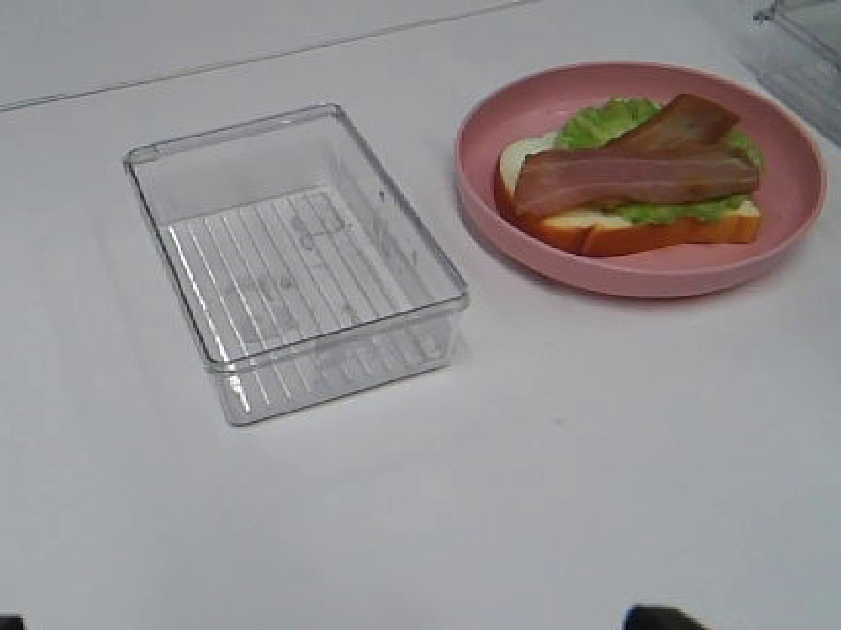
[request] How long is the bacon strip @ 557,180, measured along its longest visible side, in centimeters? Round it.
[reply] close to 13 cm
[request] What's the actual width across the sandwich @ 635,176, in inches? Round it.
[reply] Something like 6 in.
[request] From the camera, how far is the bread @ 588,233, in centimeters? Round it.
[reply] Estimated at 53 cm.
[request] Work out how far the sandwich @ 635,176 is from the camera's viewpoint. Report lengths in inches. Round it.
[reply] Looks like 21 in.
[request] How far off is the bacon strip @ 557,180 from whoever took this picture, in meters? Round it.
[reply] Estimated at 0.54 m.
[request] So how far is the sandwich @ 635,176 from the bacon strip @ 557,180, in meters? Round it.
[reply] It's about 0.04 m.
